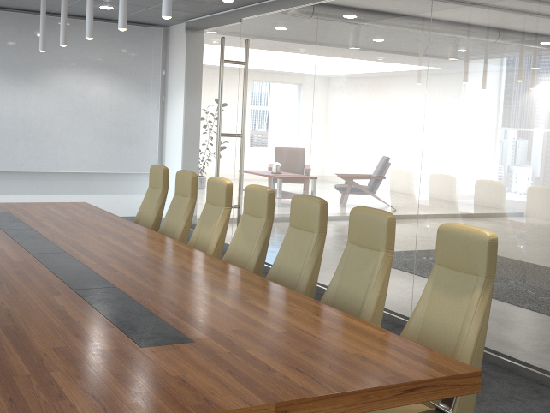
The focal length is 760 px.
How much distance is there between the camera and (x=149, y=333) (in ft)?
12.0

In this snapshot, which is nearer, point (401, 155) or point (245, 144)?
point (401, 155)

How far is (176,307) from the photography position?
165 inches

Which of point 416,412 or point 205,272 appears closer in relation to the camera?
point 416,412

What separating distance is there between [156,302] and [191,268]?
3.34 ft

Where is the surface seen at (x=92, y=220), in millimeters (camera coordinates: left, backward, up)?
(1788, -7439, -138)

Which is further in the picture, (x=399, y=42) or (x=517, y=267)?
(x=399, y=42)

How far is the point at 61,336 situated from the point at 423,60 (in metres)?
4.78

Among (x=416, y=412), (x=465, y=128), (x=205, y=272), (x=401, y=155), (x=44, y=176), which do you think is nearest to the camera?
(x=416, y=412)

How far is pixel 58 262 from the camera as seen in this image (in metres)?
5.27

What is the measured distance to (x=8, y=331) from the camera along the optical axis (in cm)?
358

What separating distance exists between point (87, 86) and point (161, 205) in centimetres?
485

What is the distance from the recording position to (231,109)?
10800 millimetres

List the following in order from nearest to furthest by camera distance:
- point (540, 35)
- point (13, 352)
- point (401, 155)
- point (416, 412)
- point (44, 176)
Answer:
point (13, 352) → point (416, 412) → point (540, 35) → point (401, 155) → point (44, 176)

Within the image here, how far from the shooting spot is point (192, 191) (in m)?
7.62

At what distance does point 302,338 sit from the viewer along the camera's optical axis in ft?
12.2

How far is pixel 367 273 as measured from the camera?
4925 mm

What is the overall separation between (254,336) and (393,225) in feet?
4.97

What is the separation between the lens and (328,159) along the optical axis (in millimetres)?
8627

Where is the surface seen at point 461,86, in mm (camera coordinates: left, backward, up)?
(-1657, -6730, 1060)

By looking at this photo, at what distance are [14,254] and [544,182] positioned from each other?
406 cm

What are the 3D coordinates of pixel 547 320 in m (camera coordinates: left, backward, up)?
(-2.12, -5.93, -0.89)

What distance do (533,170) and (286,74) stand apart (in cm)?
413
